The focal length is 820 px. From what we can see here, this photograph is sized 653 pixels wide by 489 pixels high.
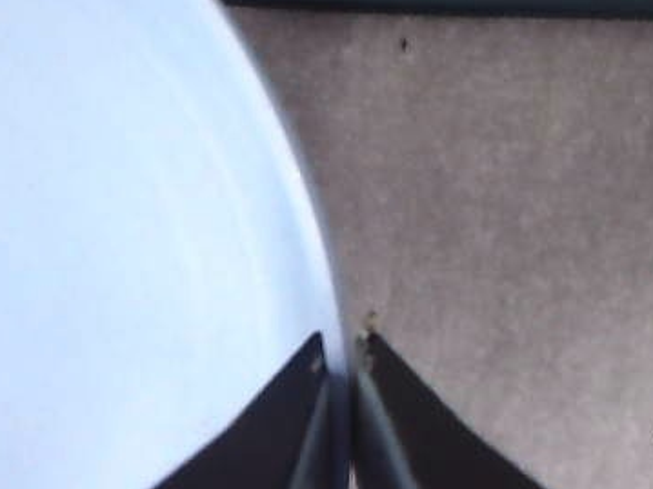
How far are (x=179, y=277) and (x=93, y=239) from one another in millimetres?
21

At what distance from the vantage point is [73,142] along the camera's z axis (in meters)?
0.160

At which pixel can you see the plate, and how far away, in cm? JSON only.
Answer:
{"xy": [4, 219], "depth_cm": 17.3}

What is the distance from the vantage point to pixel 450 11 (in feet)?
0.998

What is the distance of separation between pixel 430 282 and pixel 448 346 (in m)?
0.024

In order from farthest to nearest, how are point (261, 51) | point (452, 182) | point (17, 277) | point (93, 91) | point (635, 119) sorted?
point (261, 51) → point (452, 182) → point (635, 119) → point (17, 277) → point (93, 91)

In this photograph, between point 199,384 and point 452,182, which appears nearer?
point 199,384

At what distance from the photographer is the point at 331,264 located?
123mm

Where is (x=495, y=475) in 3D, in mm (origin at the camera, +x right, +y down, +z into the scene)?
(18, 24, 88)

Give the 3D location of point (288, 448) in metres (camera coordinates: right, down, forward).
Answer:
(-0.004, 0.023, 0.093)

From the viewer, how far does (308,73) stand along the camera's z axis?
327mm

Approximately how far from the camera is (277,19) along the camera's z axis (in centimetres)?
33.6

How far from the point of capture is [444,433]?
3.80 inches

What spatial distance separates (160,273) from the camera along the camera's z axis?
0.161m

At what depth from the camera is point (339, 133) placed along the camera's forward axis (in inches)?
12.57

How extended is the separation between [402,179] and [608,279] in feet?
0.268

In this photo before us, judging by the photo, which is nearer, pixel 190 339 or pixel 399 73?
pixel 190 339
